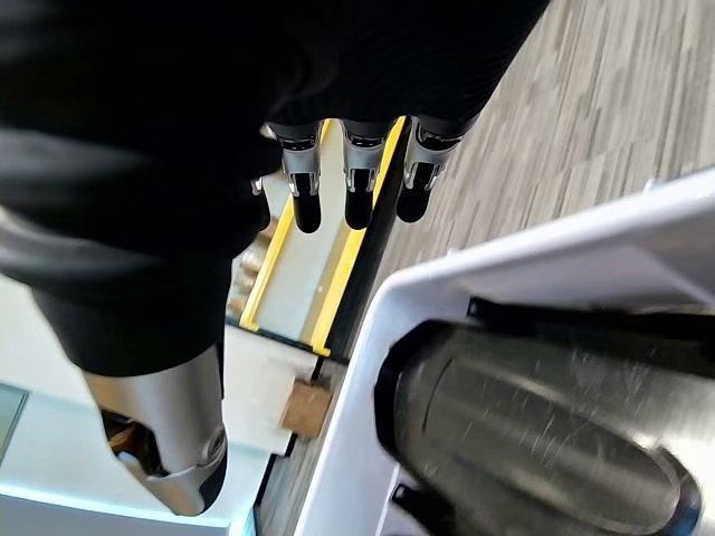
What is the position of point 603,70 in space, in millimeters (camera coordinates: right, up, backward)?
(614, 502, -819)

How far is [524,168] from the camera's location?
92.0cm

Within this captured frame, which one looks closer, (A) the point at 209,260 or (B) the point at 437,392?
(A) the point at 209,260

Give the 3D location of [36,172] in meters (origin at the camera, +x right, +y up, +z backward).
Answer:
(-0.039, 0.015, -0.045)

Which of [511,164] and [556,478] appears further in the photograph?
[511,164]

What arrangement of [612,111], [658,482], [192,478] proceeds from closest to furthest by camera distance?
[192,478] → [658,482] → [612,111]

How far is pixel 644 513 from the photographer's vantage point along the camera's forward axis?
0.14 m

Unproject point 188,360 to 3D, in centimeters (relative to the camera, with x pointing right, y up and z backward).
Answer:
(-2.9, -1.4, -6.7)

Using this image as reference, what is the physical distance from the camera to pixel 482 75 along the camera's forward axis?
7.1 cm

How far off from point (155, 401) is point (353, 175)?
119 mm

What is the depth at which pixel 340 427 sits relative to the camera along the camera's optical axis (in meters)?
0.40

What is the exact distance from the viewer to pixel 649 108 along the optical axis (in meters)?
0.70

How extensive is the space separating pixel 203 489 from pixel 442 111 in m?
0.10

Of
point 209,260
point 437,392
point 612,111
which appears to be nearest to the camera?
point 209,260

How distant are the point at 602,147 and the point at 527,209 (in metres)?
0.19

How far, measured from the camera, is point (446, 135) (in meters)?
0.11

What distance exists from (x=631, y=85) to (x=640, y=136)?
142 mm

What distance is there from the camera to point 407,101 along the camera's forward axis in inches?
2.97

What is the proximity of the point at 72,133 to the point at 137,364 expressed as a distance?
38 millimetres

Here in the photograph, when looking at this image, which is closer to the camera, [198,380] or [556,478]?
[198,380]

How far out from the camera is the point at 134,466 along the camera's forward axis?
0.07 metres

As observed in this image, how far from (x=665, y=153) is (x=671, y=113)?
8.7 centimetres

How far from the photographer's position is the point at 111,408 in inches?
2.69
